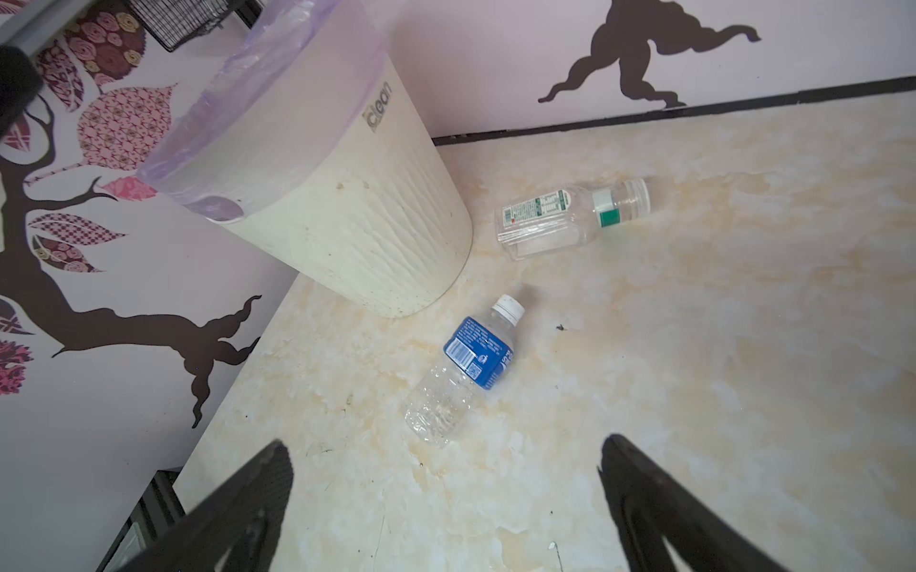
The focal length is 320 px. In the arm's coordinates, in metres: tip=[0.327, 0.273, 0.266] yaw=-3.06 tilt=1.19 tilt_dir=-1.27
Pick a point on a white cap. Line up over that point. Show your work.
White cap: at (507, 306)
Where the gripper would land: (584, 509)
Offset right in the image: about -0.027 m
Offset up in the image: about 0.166 m
Image right, in the arm's axes = (cos(yaw), sin(yaw)) = (cos(-3.06), sin(-3.06)) = (-0.997, -0.082)
Image up, in the arm's axes = (-sin(yaw), cos(yaw)) = (0.082, -0.997)
Move = offset right * image right + offset up * image up = -0.027 * (-0.997, -0.082) + 0.166 * (0.082, -0.997) = (0.041, -0.163) m
New position = tip + move = (0.327, 0.273) + (0.041, -0.163) = (0.368, 0.110) m
Distance to move = sqrt(0.041^2 + (-0.163)^2) = 0.168 m
Lined up already (within 0.02 m)? 0.168 >= 0.02, so no
